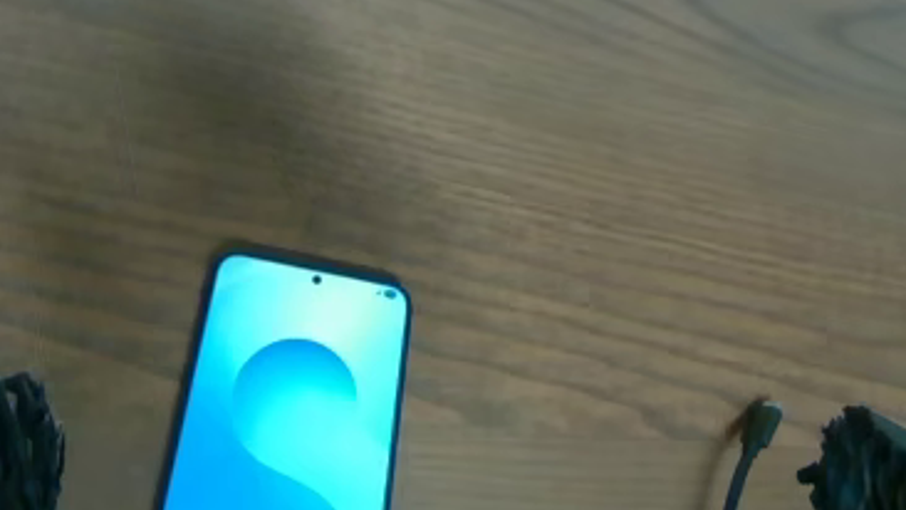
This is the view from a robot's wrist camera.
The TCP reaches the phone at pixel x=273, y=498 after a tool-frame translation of 5.3 cm left, 13.8 cm down and 11.7 cm forward.
